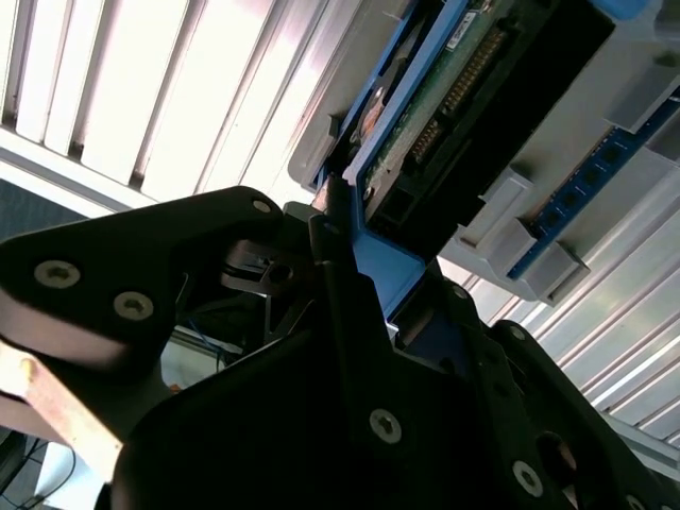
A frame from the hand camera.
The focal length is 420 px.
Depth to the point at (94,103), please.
24.8 centimetres.
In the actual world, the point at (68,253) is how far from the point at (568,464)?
10.8 centimetres.
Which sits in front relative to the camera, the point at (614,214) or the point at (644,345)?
The point at (614,214).
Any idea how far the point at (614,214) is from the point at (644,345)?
13.9 centimetres.
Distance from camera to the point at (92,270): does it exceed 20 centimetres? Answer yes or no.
No.
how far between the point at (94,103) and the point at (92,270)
22.5 centimetres.
